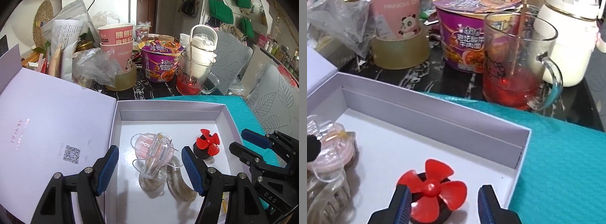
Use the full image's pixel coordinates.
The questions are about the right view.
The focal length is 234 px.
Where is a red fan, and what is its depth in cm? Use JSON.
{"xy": [432, 193], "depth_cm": 16.9}
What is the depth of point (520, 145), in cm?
19.4
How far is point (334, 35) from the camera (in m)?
0.275
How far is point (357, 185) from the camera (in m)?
0.207
